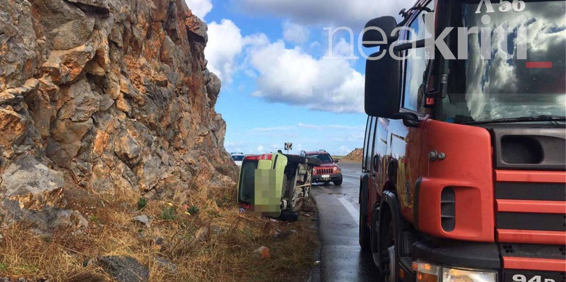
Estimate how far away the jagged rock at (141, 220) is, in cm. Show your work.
Endpoints: (133, 218), (150, 226)
True size: about 31.2 cm
Size in pixels = sqrt((150 - 133)^2 + (226 - 218)^2) = 19 px
Focal length: about 450 px
Distance from the camera = focal length * true size / size in pixels = 450 * 31.2 / 19 = 738.9 cm
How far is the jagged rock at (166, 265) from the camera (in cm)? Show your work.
Endpoints: (155, 257), (176, 270)
True size: about 31.5 cm
Size in pixels = sqrt((176 - 155)^2 + (270 - 257)^2) = 25 px
Distance from the camera = focal length * true size / size in pixels = 450 * 31.5 / 25 = 567.0 cm
